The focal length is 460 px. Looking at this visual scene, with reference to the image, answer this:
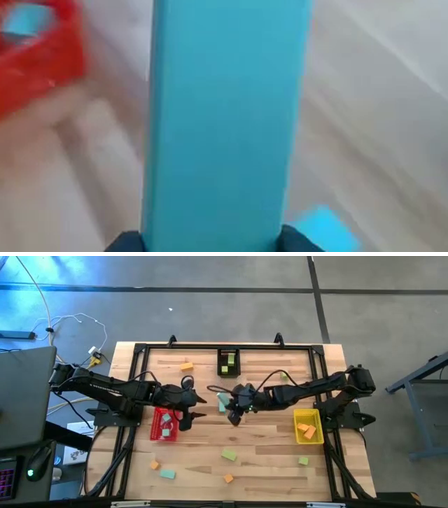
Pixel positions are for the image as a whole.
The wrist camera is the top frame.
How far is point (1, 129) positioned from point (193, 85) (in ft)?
0.94

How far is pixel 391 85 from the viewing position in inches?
12.21

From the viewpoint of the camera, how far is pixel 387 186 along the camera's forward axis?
273 mm

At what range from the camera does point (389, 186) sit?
273 millimetres

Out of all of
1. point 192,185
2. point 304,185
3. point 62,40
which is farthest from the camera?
point 62,40

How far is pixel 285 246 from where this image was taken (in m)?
0.09

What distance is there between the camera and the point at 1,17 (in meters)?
0.37

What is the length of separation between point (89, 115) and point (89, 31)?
8.5 cm

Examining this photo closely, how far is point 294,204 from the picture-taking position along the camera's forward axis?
0.27 meters

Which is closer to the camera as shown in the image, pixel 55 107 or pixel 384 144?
pixel 384 144

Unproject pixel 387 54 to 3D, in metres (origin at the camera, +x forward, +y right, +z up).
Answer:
(0.324, 0.106, 0.047)

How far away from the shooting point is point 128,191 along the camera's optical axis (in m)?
0.29

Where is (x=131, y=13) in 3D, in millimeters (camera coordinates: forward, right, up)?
(376, -78, 92)

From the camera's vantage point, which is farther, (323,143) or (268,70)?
(323,143)

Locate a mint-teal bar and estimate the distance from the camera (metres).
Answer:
[223, 142], 0.094 metres

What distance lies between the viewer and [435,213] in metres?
0.26

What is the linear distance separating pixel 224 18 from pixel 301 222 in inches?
7.24

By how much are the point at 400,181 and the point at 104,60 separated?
22.5cm
